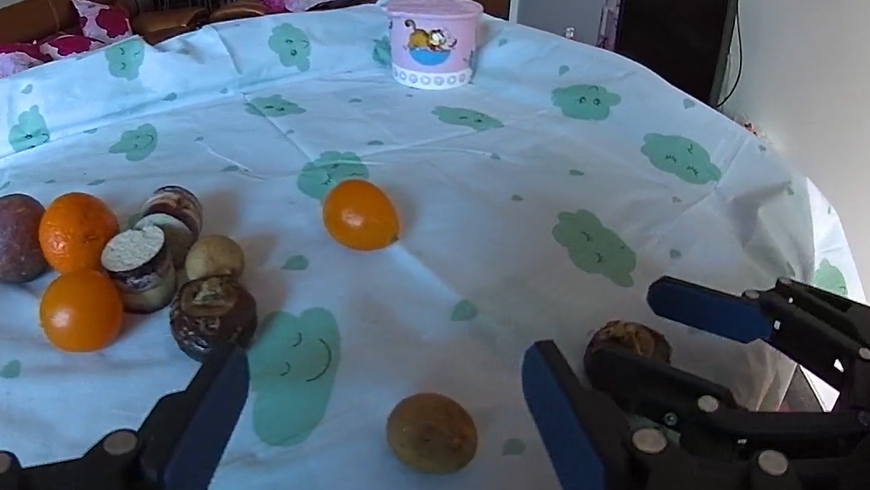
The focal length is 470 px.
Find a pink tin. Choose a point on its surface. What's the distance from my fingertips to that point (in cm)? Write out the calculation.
Where the fingertips would meet: at (383, 349), depth ≈ 13.1 cm
Pink tin: at (433, 31), depth ≈ 42.0 cm
Forward = object depth − fingertip depth = 42.0 − 13.1 = 28.9 cm
Right of the fingertips ≈ 4.7 cm
Down from the fingertips ≈ -22.4 cm
Total distance = √(forward² + right² + down²) = √(28.9² + 4.7² + (-22.4)²) = 36.9 cm
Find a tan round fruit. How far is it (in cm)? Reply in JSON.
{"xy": [428, 430], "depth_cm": 13.0}
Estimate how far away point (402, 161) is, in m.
0.318
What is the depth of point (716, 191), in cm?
28.9
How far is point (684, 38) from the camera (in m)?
1.300
